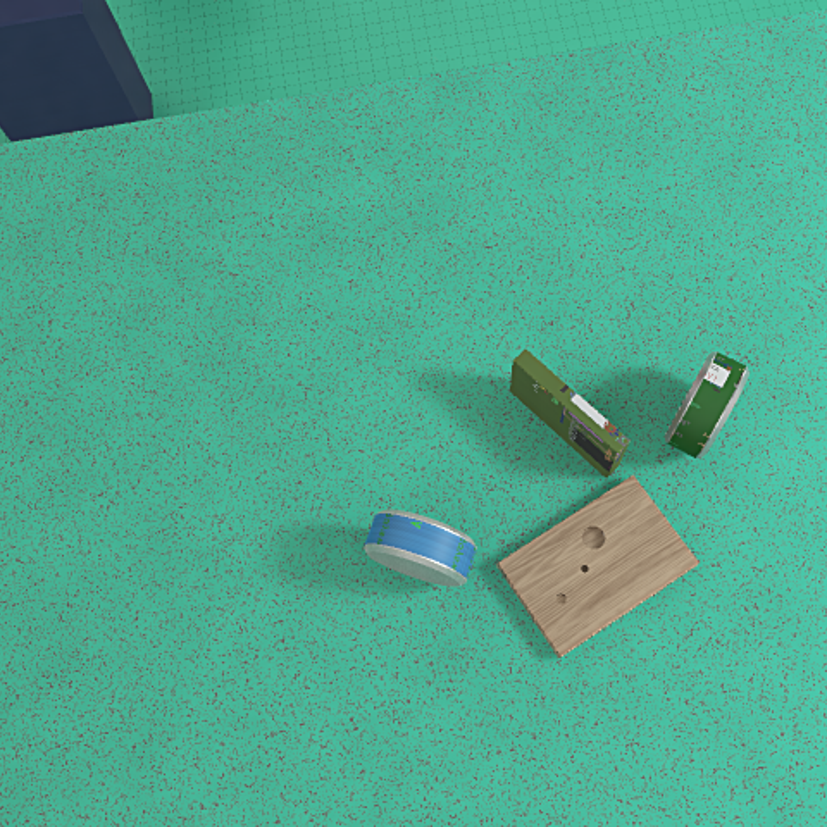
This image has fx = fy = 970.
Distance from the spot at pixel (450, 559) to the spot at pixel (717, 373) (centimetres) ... 25.5
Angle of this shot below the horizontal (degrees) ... 70
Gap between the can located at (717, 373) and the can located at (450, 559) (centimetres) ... 17.9
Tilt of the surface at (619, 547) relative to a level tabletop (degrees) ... 0
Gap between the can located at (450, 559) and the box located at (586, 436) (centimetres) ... 12.5
